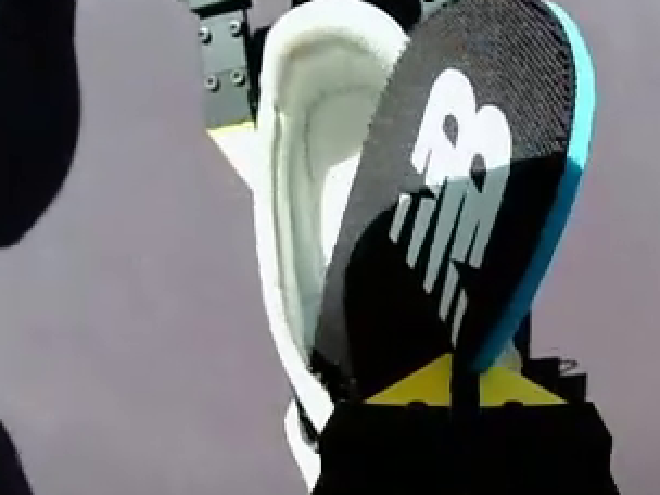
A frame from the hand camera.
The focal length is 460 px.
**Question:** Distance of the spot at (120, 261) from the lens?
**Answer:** ~0.248 metres

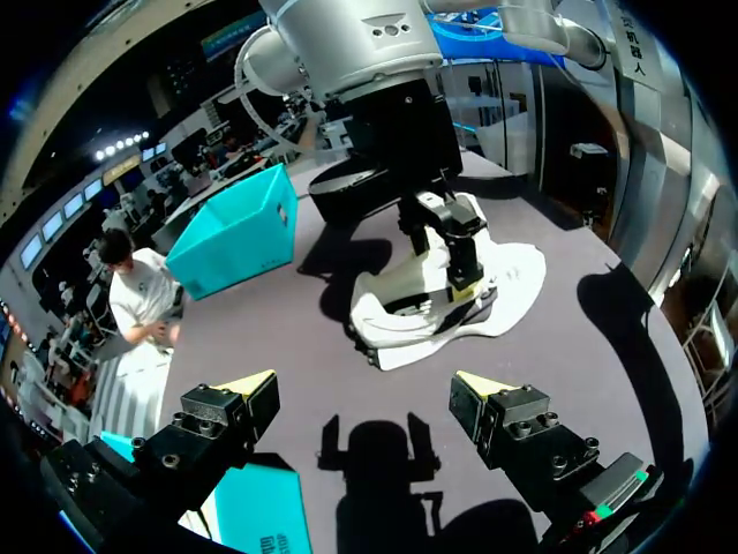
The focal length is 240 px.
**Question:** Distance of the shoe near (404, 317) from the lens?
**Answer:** ~0.261 metres

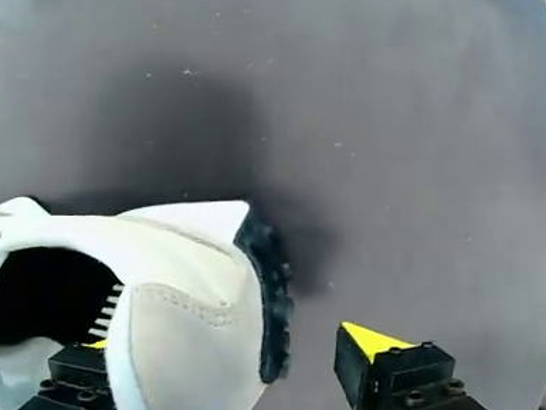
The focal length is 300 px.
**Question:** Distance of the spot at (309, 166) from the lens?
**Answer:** ~0.161 metres

